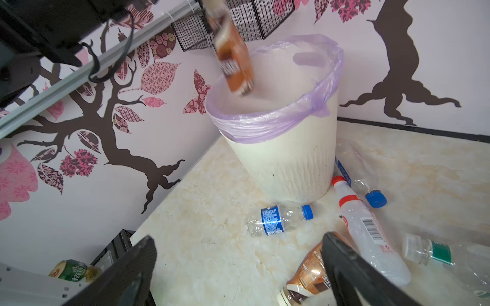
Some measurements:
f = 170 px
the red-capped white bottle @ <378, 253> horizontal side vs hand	right
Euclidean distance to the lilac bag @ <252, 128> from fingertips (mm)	182
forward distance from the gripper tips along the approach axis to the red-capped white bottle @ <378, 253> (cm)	11.2
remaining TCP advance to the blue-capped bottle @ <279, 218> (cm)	21.3
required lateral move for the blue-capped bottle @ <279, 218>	right
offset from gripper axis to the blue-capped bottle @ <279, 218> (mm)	98 right and 224 down
